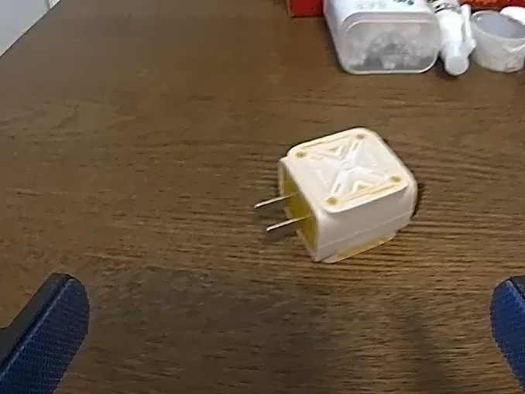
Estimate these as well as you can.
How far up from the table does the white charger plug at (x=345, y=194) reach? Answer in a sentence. The white charger plug at (x=345, y=194) rises 3.3 centimetres from the table.
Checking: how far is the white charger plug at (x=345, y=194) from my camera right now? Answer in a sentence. The distance between the lens and the white charger plug at (x=345, y=194) is 17.3 centimetres.
